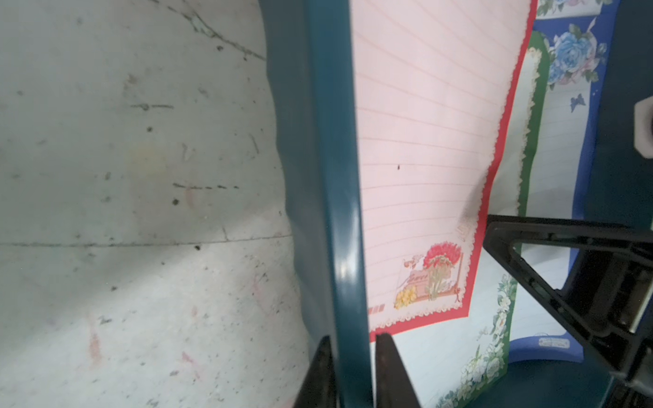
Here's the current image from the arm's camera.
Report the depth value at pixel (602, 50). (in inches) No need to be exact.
I'd estimate 7 inches.

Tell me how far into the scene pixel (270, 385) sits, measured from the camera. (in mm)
154 millimeters or so.

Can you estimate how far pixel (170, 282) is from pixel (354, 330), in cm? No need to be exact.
The distance is about 8 centimeters.

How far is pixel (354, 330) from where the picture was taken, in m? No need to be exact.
That's 0.07 meters.

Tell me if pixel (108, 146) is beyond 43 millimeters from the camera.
Yes.

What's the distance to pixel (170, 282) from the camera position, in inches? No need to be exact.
It's 5 inches away.

